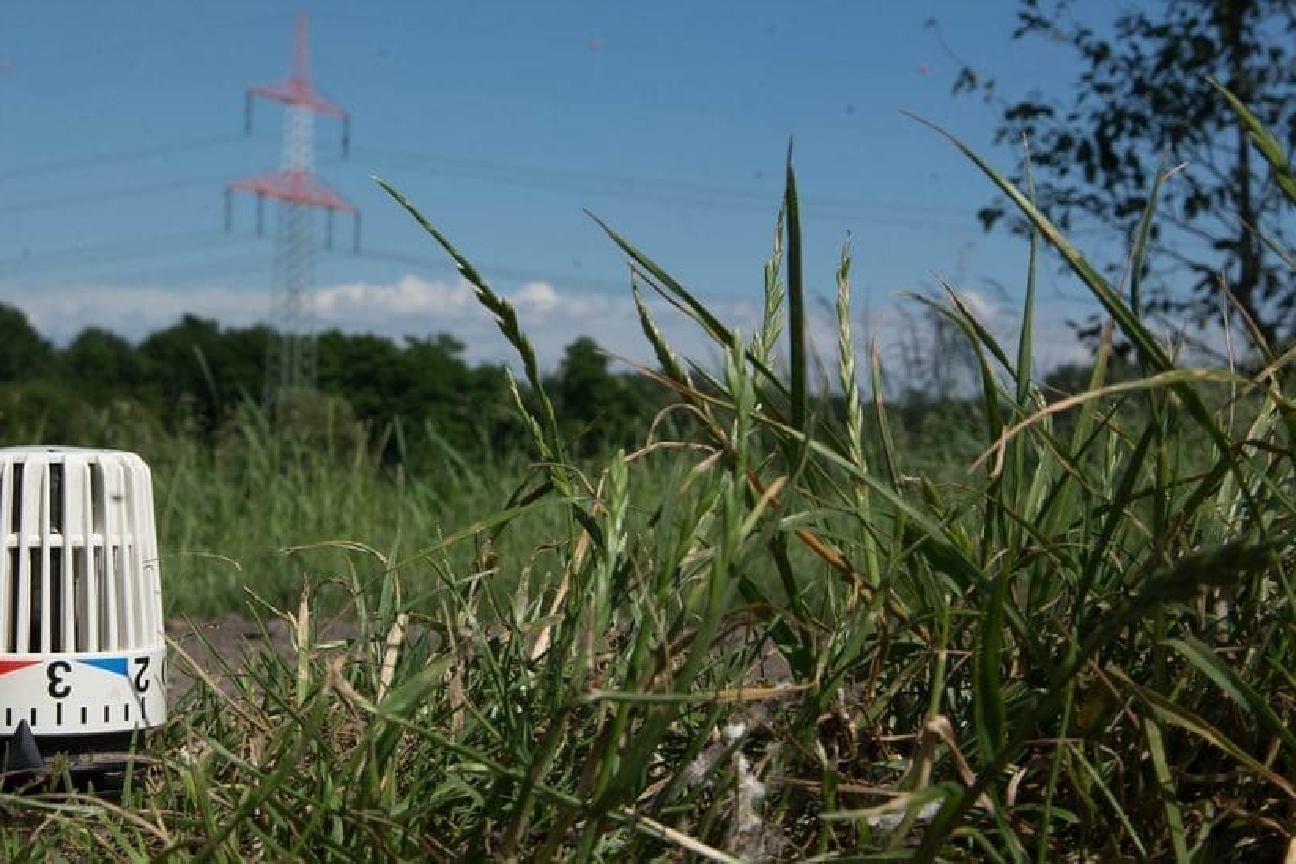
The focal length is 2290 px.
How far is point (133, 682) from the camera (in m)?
0.492
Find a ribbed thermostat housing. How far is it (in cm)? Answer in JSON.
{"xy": [41, 595], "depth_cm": 49.1}
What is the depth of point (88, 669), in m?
0.489
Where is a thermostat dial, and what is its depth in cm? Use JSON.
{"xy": [43, 690], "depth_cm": 48.7}
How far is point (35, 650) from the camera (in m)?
0.491
